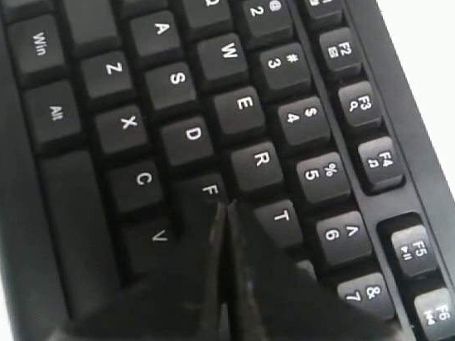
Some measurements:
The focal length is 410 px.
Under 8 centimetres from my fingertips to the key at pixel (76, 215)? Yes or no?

Yes

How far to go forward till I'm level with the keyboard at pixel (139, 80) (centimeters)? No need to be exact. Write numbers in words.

Three centimetres

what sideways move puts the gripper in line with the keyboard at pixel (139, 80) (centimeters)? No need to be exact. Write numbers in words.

Left by three centimetres

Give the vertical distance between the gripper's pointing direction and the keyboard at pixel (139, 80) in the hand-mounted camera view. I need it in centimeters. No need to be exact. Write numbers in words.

Up by four centimetres

